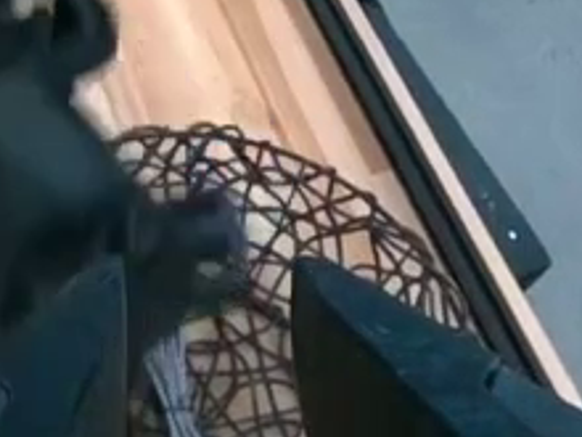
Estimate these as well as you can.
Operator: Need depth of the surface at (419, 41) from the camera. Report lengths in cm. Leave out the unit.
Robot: 182.1
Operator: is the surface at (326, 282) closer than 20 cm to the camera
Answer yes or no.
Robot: Yes
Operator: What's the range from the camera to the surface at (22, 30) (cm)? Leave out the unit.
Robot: 24.2
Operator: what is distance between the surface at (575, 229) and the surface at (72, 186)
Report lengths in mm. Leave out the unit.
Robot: 1551
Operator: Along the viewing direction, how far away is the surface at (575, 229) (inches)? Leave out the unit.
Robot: 65.7
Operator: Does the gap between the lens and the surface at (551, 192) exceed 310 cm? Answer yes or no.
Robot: No
